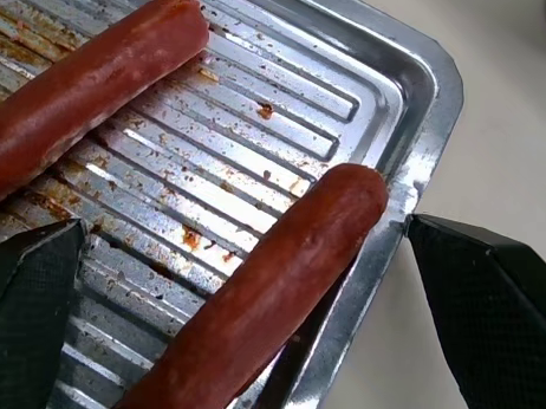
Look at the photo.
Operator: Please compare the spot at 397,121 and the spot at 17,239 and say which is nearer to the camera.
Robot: spot at 17,239
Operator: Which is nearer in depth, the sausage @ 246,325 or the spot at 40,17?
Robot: sausage @ 246,325
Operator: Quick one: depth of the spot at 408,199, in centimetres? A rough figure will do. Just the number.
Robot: 11
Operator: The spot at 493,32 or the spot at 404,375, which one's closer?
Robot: spot at 404,375
